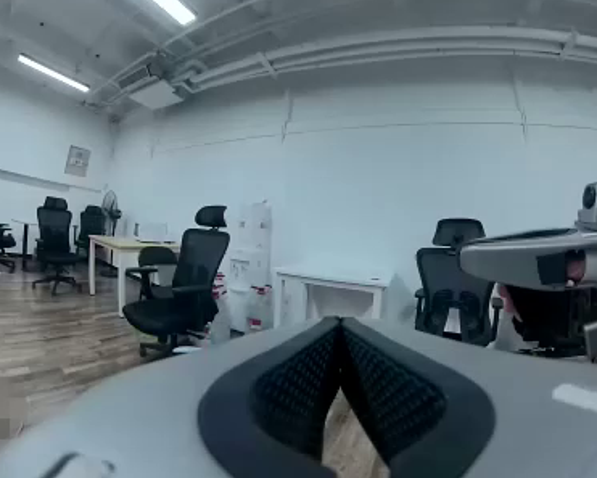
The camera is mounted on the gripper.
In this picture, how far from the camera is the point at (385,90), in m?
approximately 2.104 m

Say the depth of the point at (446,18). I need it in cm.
approximately 159.1 cm

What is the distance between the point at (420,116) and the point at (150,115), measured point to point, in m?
approximately 4.482 m

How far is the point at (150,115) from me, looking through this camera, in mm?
approximately 3852 mm

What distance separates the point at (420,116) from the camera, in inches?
approximately 77.0 in

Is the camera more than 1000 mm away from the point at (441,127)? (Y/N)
Y

